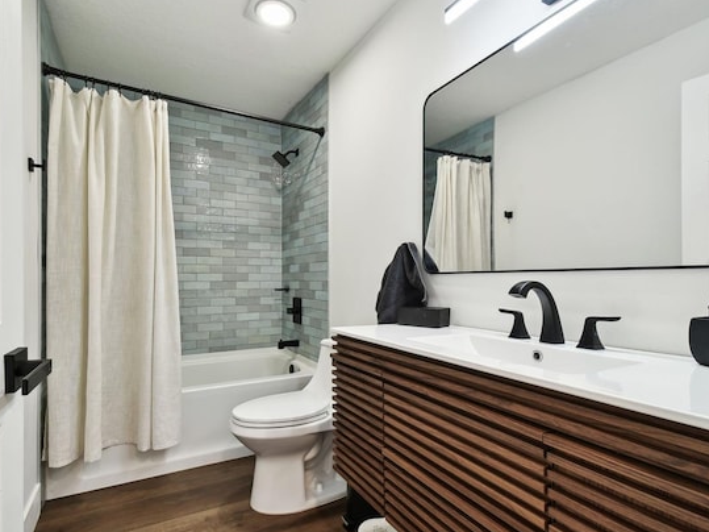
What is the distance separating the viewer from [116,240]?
2.03 meters

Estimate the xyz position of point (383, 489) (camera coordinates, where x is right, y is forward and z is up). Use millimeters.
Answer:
(93, 1267, -745)

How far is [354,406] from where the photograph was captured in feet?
4.77

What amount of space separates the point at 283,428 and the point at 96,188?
1.56 metres

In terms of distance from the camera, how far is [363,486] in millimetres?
1375

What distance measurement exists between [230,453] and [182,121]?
8.12 feet

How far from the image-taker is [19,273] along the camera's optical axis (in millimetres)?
712

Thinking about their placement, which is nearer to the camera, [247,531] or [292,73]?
[247,531]

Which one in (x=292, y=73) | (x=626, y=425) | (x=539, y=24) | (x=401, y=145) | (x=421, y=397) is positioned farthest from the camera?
(x=292, y=73)

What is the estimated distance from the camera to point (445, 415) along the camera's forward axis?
102 cm

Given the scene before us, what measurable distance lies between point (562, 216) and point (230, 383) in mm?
1991

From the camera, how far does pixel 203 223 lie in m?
3.00

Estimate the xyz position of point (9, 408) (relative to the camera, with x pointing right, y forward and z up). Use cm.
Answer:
(-61, 63, -25)

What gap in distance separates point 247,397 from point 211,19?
2.18 metres

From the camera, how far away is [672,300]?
1032 millimetres

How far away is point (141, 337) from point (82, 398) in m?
0.40

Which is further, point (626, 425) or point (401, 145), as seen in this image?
point (401, 145)

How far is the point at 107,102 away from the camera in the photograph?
2.00m

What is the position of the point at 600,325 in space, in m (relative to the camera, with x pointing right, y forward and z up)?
(0.74, 1.18, -0.18)

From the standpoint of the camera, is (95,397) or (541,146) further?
(95,397)

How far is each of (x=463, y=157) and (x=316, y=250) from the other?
1.39m

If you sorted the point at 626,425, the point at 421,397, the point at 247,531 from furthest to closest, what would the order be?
the point at 247,531 > the point at 421,397 > the point at 626,425

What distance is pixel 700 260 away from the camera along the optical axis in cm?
99
